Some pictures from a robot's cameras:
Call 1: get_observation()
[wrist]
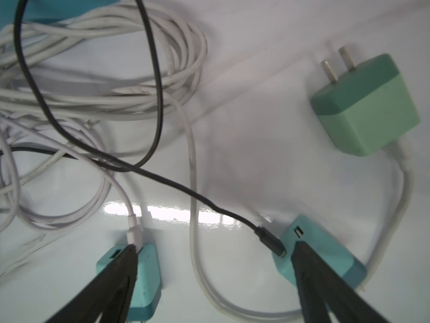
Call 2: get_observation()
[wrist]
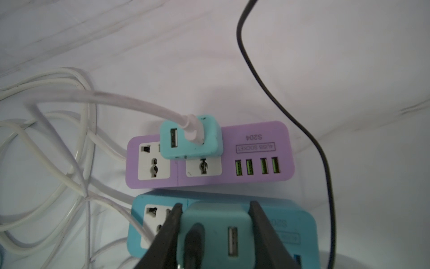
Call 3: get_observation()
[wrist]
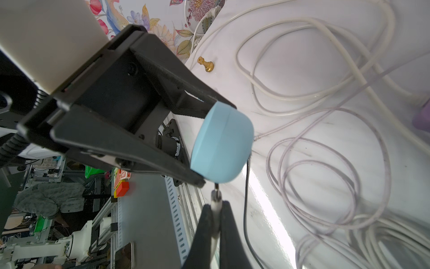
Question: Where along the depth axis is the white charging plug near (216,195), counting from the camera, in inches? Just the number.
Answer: 3.4

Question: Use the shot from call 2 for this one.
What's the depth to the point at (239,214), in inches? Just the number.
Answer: 3.2

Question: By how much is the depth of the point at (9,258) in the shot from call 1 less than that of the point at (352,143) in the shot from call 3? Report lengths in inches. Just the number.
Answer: 1.3

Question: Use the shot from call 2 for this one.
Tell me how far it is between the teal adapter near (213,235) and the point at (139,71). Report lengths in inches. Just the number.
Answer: 8.1

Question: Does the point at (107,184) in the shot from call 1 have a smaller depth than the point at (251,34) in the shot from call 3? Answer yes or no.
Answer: yes

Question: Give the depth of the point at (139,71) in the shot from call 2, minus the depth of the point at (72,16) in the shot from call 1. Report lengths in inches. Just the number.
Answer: 3.4

